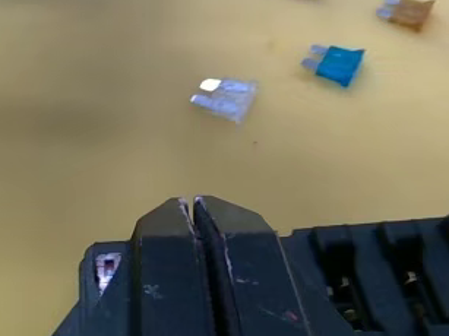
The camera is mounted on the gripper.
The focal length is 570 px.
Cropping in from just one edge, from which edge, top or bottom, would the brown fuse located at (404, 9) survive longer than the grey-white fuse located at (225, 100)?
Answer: bottom
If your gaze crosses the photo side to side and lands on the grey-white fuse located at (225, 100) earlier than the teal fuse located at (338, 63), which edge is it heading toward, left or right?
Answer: right
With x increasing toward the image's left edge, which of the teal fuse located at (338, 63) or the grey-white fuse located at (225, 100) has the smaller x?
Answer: the teal fuse
